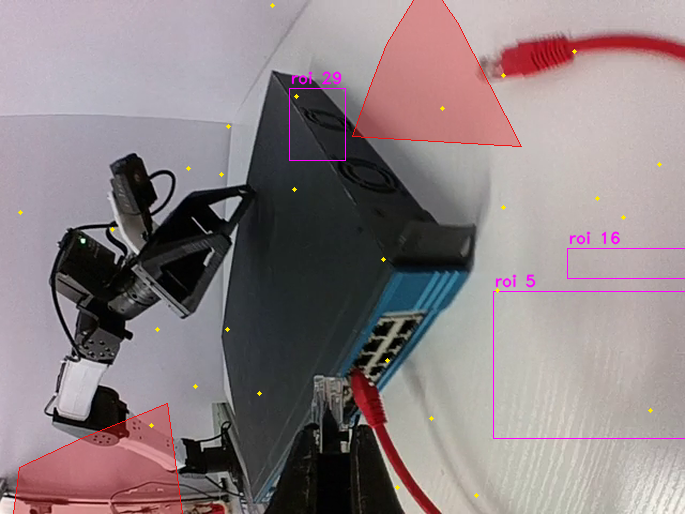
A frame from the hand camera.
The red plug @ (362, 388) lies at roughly 0.181 m from the camera.
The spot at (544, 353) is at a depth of 0.122 m.
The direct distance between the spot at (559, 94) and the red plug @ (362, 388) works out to 0.163 m.
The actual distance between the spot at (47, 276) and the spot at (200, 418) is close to 0.546 m.
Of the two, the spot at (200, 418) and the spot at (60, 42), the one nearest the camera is the spot at (60, 42).
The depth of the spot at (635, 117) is 0.086 m.
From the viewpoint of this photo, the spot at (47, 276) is 0.704 m away.
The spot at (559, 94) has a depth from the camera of 0.114 m.
